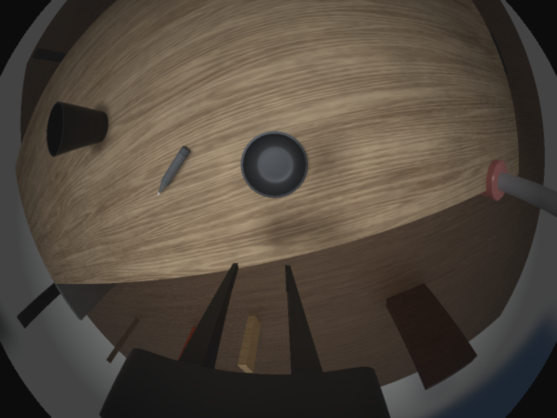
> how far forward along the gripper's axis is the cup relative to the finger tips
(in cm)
about 8.0 cm
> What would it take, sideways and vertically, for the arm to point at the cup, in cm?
left by 30.0 cm; up by 15.4 cm
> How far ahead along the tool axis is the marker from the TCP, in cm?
about 11.9 cm
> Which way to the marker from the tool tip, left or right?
left
